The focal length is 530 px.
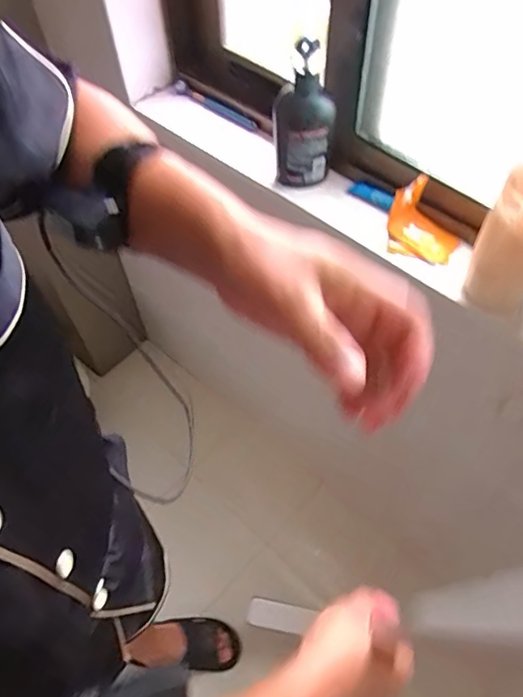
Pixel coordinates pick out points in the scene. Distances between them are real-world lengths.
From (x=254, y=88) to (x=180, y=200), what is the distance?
2.243ft

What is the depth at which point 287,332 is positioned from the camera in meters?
0.33

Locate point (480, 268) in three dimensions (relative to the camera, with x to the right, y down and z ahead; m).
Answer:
(0.280, -0.103, 0.673)

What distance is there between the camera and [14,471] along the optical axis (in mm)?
325

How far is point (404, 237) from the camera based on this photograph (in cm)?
77.8

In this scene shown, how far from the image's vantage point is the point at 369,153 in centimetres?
78.6

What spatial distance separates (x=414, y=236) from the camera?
76.9 centimetres

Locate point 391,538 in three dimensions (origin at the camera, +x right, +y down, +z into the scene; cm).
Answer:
(31.5, 45.8, 125.8)

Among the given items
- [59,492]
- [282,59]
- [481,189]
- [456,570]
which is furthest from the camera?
[456,570]

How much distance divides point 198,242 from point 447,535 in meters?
1.07

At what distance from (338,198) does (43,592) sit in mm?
659

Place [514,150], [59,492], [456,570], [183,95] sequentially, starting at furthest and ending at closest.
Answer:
[456,570], [183,95], [514,150], [59,492]

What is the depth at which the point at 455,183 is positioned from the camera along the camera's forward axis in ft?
2.29

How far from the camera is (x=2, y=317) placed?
0.31 m

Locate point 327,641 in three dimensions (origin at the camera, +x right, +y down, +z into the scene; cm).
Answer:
(5.0, 22.0, 39.0)

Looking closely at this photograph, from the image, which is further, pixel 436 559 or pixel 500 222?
pixel 436 559

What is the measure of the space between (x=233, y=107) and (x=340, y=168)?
231 millimetres

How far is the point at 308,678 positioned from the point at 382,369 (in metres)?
0.22

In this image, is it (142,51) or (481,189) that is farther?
(142,51)

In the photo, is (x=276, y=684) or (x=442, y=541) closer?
(x=276, y=684)

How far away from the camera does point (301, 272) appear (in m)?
0.30

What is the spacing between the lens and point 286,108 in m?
0.73

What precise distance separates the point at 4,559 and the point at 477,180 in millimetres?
647
